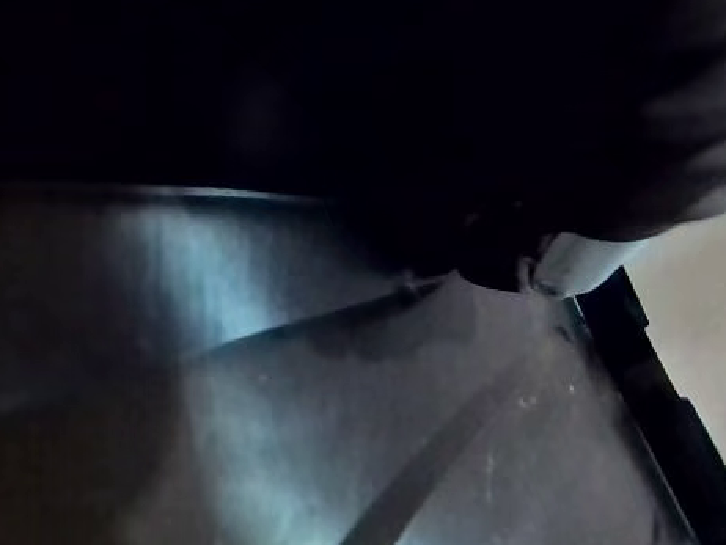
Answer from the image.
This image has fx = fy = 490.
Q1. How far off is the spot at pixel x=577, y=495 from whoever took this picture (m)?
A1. 0.14

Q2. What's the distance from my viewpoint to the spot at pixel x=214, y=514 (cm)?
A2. 7

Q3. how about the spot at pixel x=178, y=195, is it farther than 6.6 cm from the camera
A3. Yep.

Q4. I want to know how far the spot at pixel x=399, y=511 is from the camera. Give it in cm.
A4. 9

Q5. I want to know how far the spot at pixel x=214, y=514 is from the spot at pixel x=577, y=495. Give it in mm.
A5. 117

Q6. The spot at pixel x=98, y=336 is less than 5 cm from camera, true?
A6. Nope.

